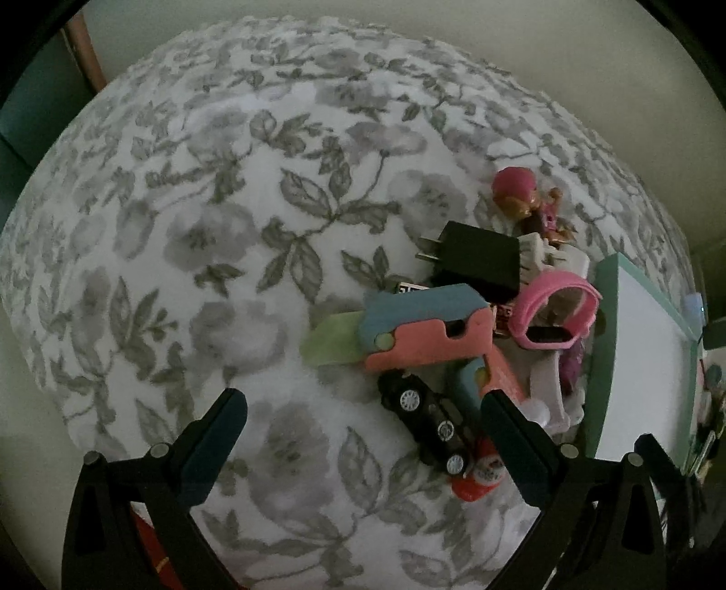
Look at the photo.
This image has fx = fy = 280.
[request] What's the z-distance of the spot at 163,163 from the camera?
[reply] 18.3 centimeters
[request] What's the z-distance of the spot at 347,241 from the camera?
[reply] 17.9 centimeters
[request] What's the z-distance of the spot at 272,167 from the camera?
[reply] 18.8 centimeters
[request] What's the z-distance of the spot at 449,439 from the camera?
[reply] 12.7 centimeters
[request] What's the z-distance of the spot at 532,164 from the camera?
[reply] 20.6 centimeters
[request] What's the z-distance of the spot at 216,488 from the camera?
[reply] 13.4 centimeters
